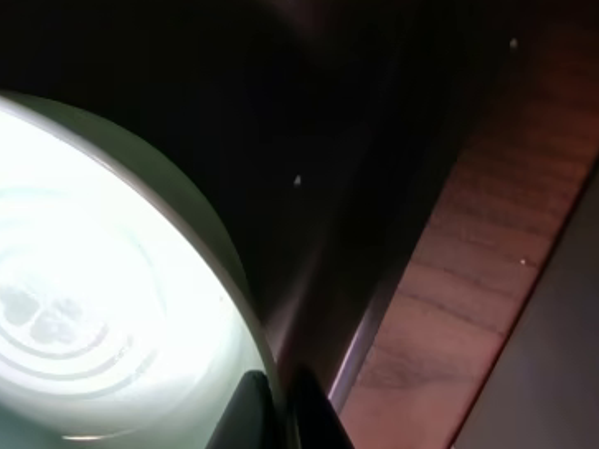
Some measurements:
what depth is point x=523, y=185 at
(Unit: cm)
12.0 centimetres.

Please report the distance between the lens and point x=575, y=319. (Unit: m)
0.119 metres.

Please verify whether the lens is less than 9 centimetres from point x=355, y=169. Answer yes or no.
No.

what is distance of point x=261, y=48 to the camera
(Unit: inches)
4.3 inches.

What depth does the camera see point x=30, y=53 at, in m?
0.108 metres.

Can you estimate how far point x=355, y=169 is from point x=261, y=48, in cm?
3.2 centimetres.

